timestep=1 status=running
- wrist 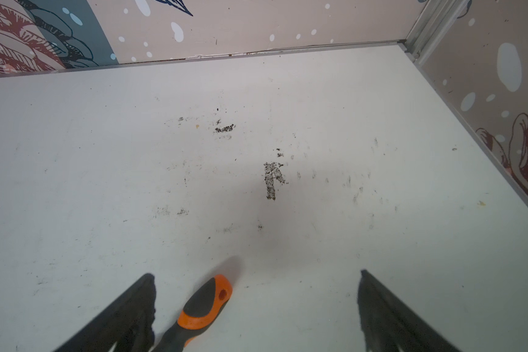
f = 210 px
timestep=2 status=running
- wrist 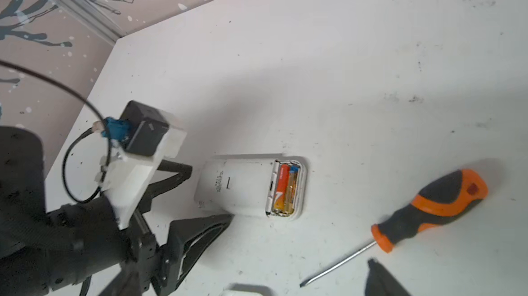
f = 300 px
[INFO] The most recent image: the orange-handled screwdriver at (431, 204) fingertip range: 16.2 centimetres
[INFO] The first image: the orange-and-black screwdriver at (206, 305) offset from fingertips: left: 3.9 centimetres; down: 8.0 centimetres; forward: 3.8 centimetres
